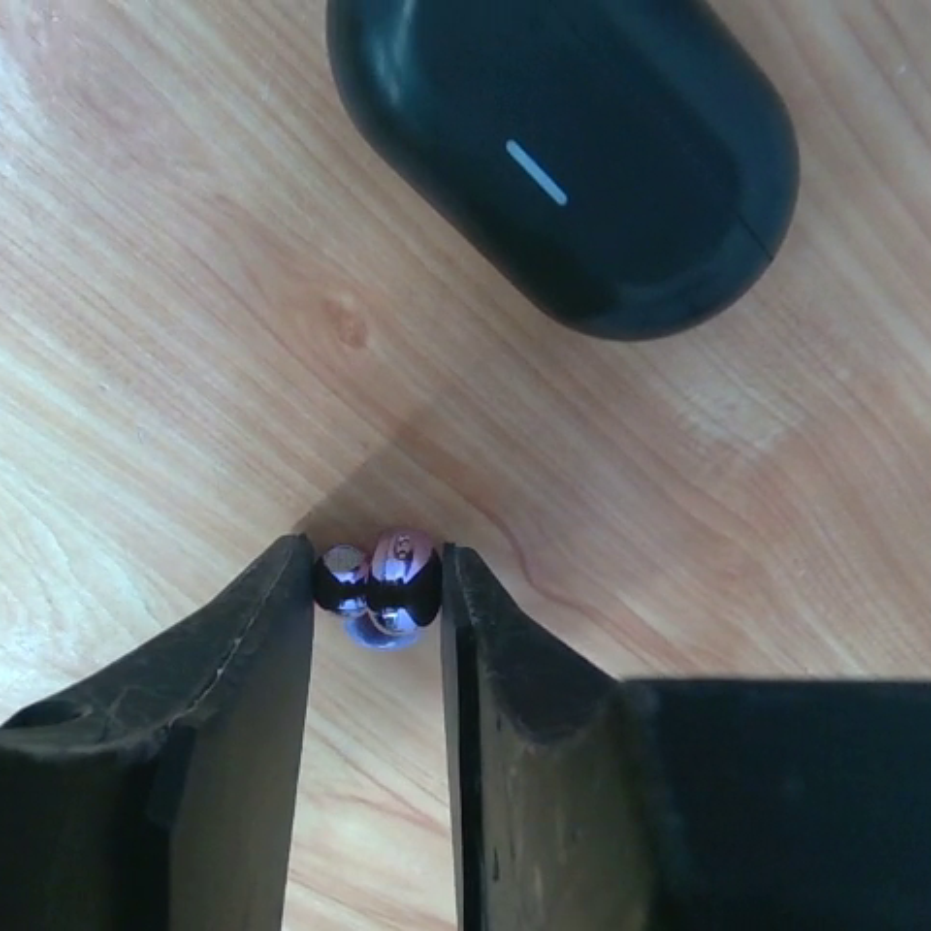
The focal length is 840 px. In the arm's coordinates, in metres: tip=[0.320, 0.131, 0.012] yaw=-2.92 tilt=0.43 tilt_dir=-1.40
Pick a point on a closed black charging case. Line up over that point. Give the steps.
Closed black charging case: at (565, 148)
Spot straight below the gripper: (375, 561)
Offset right in the picture ≈ 0.025 m
Offset up in the picture ≈ 0.072 m
Picture right, in the arm's axes = (cos(yaw), sin(yaw)) = (cos(-2.92), sin(-2.92)) = (-0.976, -0.220)
Picture up, in the arm's axes = (-sin(yaw), cos(yaw)) = (0.220, -0.976)
Move = offset right × picture right + offset up × picture up = 0.025 × (-0.976, -0.220) + 0.072 × (0.220, -0.976) = (-0.009, -0.076) m
New position = tip + move = (0.320, 0.131) + (-0.009, -0.076) = (0.311, 0.055) m
Length of the move = √((-0.009)² + (-0.076)²) = 0.077 m
Already lined up (within 0.02 m)? 0.077 ≥ 0.02, so no
